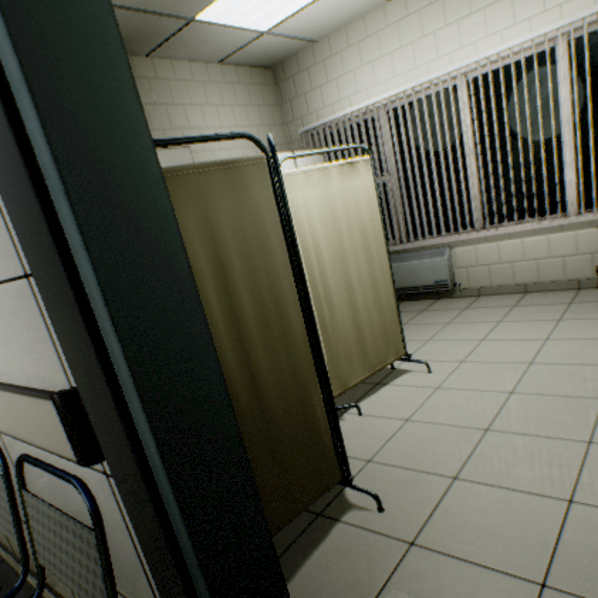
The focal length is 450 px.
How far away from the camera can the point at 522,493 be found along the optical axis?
2018 millimetres

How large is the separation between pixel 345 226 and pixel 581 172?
117 inches

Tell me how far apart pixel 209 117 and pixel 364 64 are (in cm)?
189

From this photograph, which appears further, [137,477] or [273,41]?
[273,41]

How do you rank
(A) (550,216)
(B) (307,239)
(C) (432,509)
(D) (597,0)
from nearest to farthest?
(C) (432,509), (B) (307,239), (D) (597,0), (A) (550,216)

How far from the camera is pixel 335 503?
2.23 metres

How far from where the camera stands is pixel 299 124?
636 cm

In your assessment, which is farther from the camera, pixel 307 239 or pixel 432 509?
pixel 307 239

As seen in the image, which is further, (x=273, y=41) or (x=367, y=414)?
(x=273, y=41)

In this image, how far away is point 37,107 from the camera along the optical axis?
73 cm

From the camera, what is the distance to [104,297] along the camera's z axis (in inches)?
30.8

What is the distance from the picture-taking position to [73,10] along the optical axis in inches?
31.2

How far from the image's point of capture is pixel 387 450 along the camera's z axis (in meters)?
2.61

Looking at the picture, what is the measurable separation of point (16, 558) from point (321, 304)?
7.41ft

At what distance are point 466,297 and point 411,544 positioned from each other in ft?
13.6

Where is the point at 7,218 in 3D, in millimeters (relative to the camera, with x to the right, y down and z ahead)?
(-590, -159, 924)

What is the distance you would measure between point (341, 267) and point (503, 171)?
2.96m

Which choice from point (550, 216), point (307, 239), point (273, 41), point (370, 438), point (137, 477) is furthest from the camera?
point (273, 41)

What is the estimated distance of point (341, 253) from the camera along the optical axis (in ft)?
10.6

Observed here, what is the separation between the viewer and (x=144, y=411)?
0.82 metres

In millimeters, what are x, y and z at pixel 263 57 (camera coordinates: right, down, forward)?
(-444, -2890, 5857)

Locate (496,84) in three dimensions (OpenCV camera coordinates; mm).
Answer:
(2020, -2168, 5006)

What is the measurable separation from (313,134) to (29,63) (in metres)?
5.96
